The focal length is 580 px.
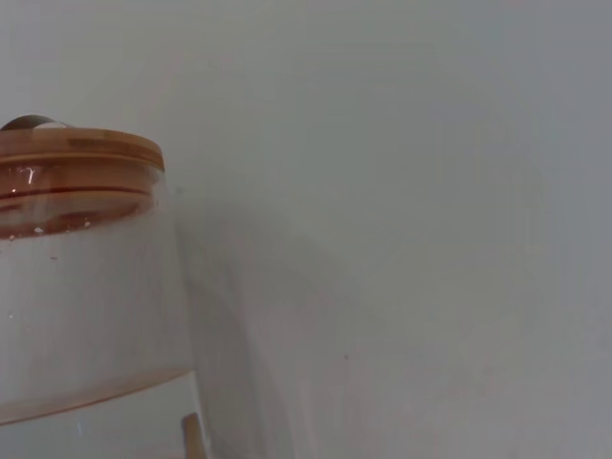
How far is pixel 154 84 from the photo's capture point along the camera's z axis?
1.490ft

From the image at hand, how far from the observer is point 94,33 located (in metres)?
0.470

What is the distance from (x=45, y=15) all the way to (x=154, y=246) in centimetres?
25.6

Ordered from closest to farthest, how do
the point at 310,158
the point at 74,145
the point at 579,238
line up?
the point at 74,145 → the point at 579,238 → the point at 310,158

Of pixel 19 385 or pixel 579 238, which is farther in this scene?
pixel 579 238

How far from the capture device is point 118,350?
0.323 m

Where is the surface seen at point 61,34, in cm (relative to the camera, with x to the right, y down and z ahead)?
(-20.5, -16.1, 47.8)

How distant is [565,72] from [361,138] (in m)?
0.135

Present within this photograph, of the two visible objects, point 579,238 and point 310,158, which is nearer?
point 579,238

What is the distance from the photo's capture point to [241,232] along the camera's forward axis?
0.432 metres

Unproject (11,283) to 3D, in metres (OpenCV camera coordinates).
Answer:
(-0.159, 0.027, 0.308)

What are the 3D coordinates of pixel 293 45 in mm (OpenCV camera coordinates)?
(-14, -135, 422)

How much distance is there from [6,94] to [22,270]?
24.9cm

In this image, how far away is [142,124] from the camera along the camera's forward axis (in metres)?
0.457

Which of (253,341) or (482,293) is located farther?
(253,341)

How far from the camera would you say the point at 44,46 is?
1.581 ft

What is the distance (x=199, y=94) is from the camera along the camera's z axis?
0.443m

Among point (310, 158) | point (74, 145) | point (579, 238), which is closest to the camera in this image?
point (74, 145)

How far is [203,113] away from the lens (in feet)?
1.450

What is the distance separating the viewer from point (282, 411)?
42.3 centimetres

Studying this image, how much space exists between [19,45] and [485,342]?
0.439m

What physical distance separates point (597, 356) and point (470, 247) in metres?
0.100

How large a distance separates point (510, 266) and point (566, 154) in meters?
0.078
